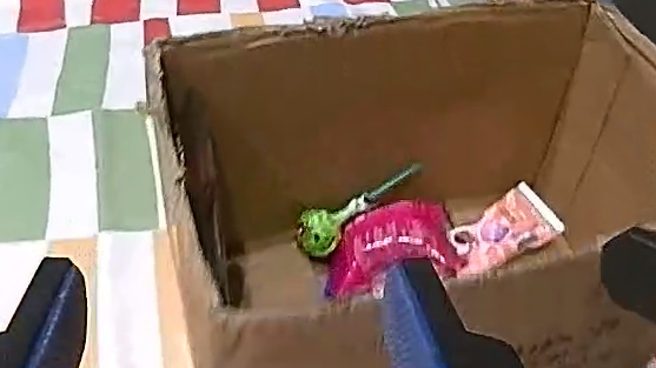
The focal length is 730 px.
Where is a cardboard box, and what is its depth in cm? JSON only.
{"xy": [560, 100], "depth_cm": 37.6}
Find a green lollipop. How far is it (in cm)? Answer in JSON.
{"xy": [317, 233], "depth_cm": 37.4}
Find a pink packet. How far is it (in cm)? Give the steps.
Position in the image: (409, 227)
Endpoints: (333, 257), (449, 234)
Apparent span = √((449 - 333)² + (257 - 234)²) = 118 px
Real span ≈ 6.2 cm
Depth = focal length · real span / apparent span = 730 · 6.2 / 118 = 38.4 cm
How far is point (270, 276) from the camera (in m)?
0.379
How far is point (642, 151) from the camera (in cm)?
31.8
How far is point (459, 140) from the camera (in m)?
0.379
